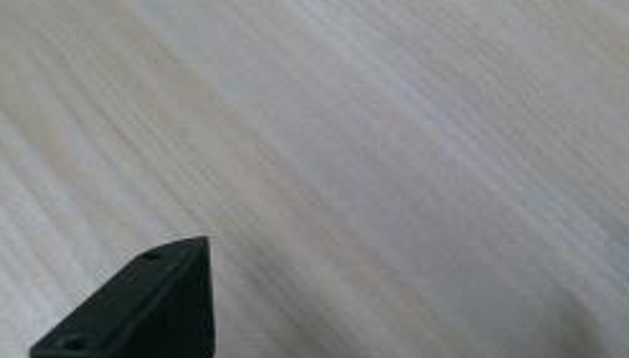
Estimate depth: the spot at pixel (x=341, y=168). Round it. 13 cm
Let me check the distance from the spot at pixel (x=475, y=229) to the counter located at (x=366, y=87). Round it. 4 cm
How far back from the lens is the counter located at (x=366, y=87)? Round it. 13 cm
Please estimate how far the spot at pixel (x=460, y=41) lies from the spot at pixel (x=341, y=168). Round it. 4 cm
